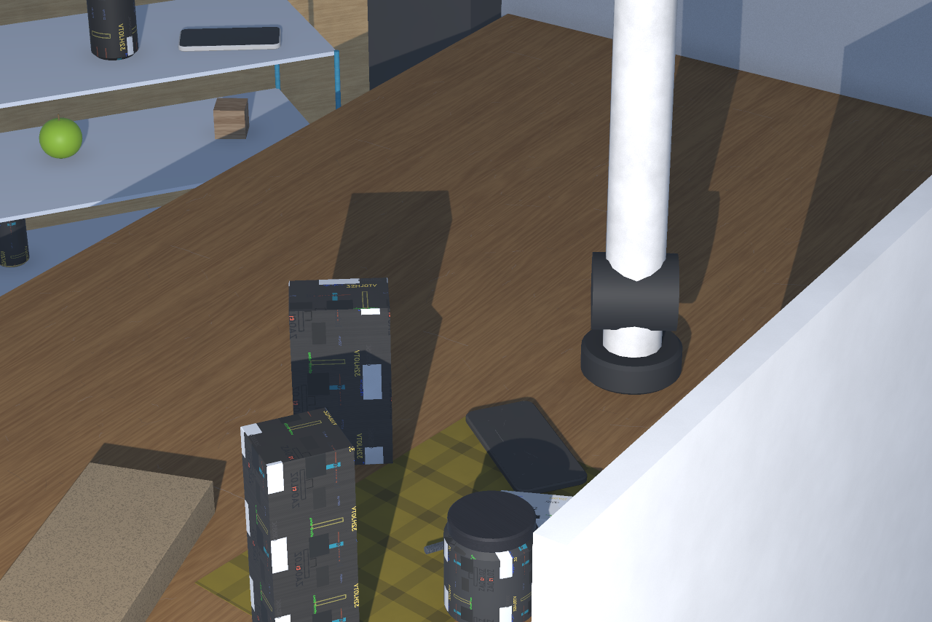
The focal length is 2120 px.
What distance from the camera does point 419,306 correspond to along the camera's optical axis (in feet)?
7.968

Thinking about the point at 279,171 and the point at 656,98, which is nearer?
the point at 656,98

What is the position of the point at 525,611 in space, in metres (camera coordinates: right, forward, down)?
(0.053, 1.902, 0.270)

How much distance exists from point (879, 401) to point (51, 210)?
1921 millimetres

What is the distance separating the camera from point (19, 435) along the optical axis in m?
2.190

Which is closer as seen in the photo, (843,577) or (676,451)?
(676,451)

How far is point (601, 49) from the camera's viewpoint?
310.5 centimetres

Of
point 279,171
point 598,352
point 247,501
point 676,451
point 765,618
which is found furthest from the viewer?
point 279,171

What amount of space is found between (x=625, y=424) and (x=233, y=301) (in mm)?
509

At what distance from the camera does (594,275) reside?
7.281 feet

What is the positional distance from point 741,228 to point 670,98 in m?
0.482

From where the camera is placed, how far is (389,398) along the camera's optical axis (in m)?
2.105

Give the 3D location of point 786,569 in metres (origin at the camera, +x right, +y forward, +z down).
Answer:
(0.206, 1.356, 0.165)

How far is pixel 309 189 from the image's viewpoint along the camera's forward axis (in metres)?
2.699

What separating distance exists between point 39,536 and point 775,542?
875mm

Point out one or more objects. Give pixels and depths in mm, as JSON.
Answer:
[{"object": "phone", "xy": [526, 448], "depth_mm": 2153}, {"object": "jar", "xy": [488, 558], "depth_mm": 1860}]

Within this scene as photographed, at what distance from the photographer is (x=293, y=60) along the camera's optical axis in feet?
10.352

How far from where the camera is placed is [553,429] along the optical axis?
220.1 centimetres
